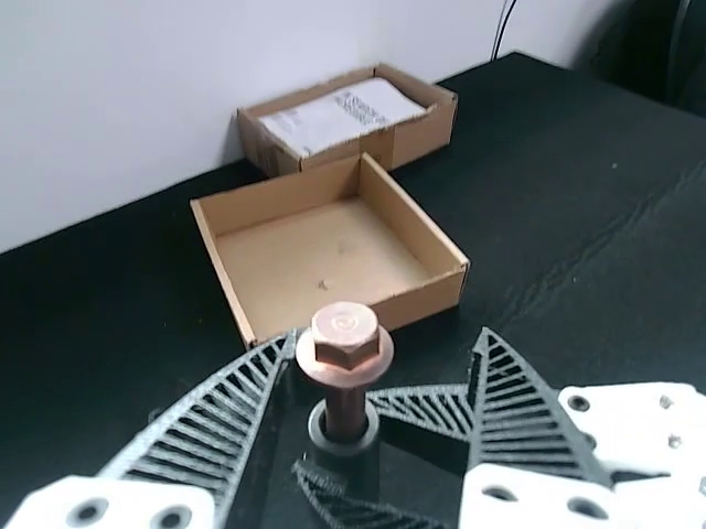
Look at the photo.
1. Can you measure pixel (x=624, y=128) to pixel (x=314, y=299) (centimetres)? Roughly is fine. Format: JSON
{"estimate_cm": 44}
2. Can you measure pixel (x=474, y=215) to pixel (x=523, y=262) (centimetres)? Roughly is fine. Format: JSON
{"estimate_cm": 7}
3. Can you measure pixel (x=32, y=405) to pixel (x=544, y=36) (centimetres)? Roughly is fine. Format: JSON
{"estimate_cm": 80}
4. How far back from the lens is pixel (x=624, y=128) (centimetres)? Roughly is fine. Format: JSON
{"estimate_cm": 58}
5. what depth is pixel (x=474, y=215) at
Measure in centimetres. Roughly is fine. Format: JSON
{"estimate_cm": 45}
6. Where along the depth axis is pixel (x=314, y=299), counting from the camera (centimetres)? Roughly is fine. Format: JSON
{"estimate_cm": 36}
